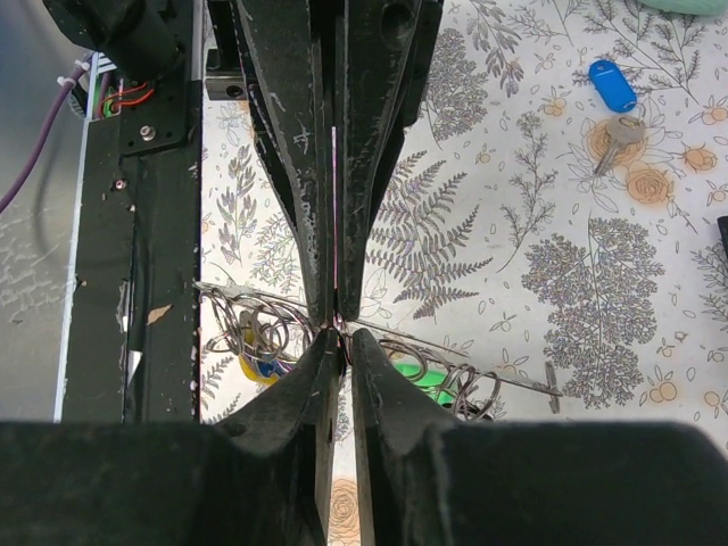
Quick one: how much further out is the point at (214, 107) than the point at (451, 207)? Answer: 3.0 inches.
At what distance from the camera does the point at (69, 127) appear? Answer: 19.1 inches.
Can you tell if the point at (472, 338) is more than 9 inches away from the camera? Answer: Yes.
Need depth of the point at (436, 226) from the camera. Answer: 14.8 inches.
